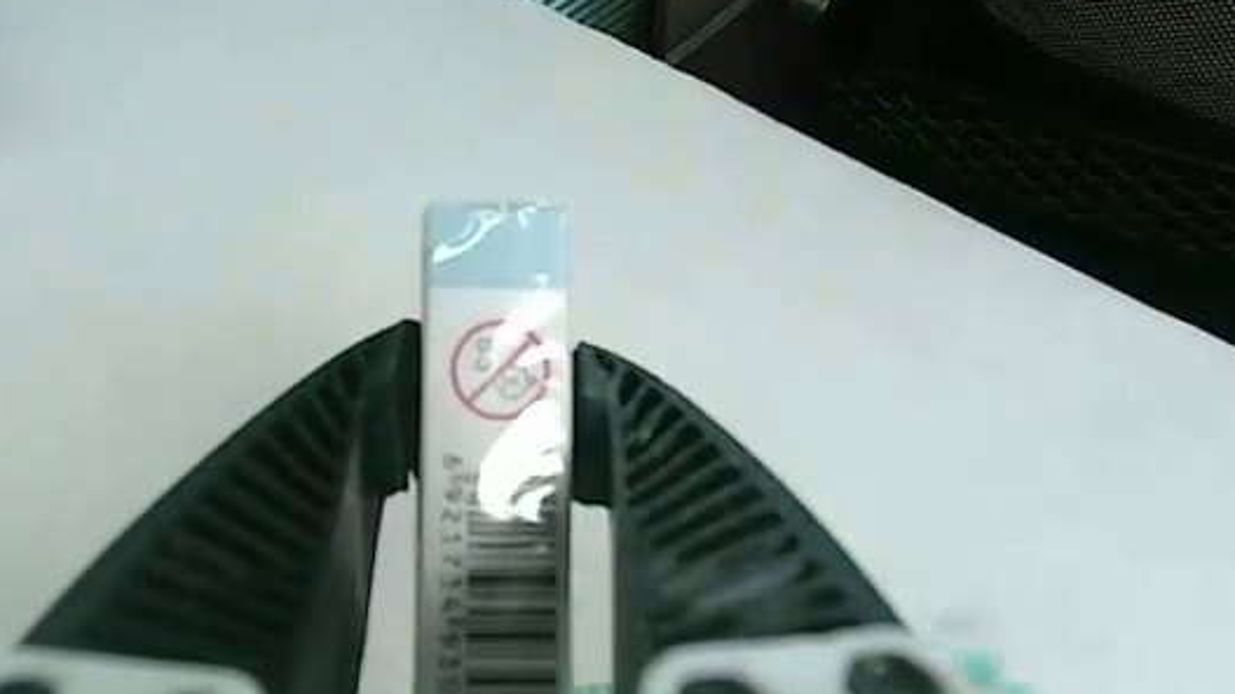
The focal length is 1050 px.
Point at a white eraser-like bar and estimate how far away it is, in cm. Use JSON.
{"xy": [497, 409], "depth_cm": 12.8}
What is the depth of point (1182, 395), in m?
0.416
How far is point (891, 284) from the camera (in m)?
0.449
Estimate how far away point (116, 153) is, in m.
0.483
